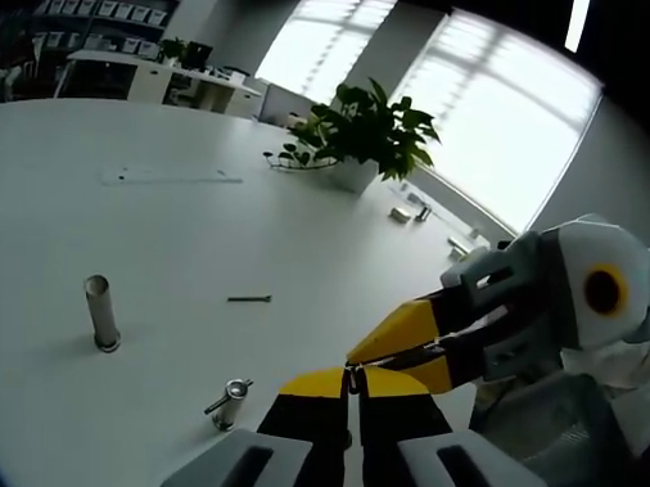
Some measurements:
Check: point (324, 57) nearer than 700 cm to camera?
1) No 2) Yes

2

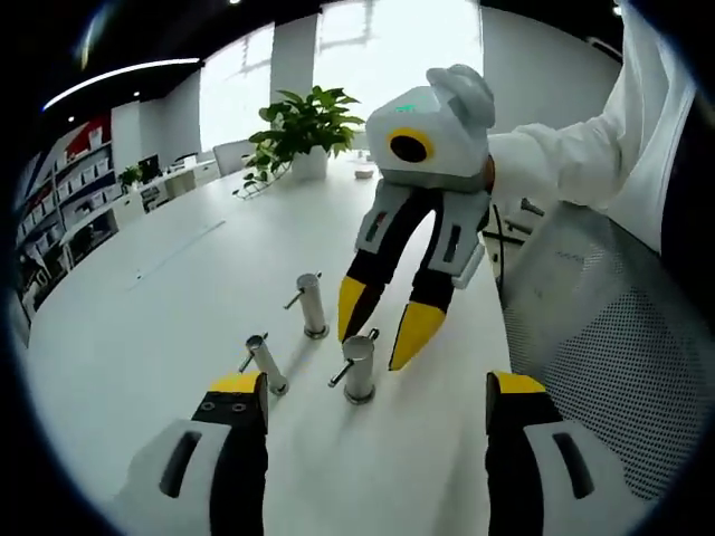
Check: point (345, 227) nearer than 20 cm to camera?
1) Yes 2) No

2

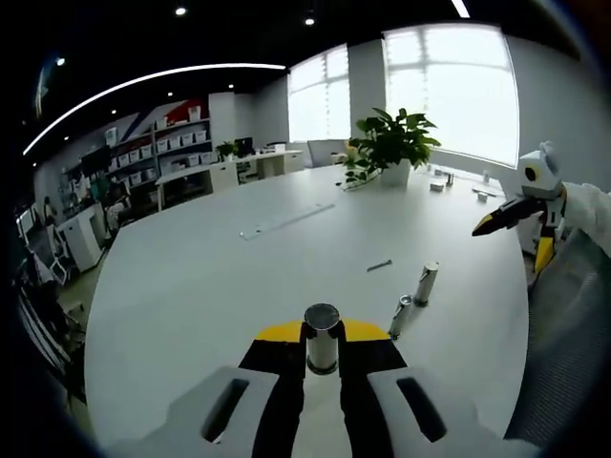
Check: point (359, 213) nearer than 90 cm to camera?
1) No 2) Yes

2

